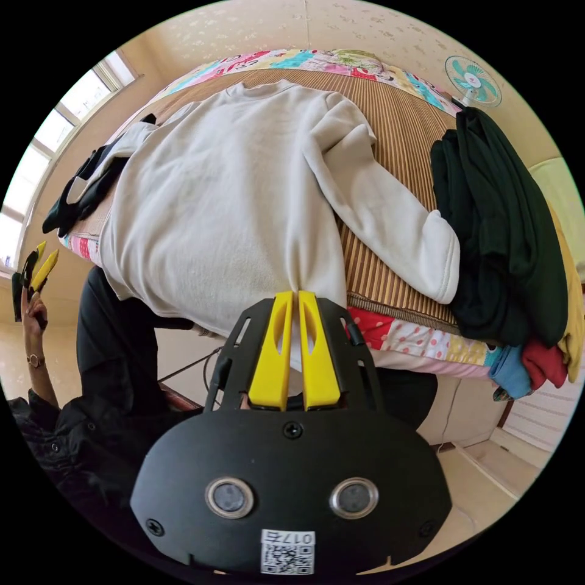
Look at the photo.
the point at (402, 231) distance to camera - 198 mm.
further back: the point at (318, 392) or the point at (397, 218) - The point at (397, 218).
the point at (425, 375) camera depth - 232 mm.
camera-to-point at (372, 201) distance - 200 mm.
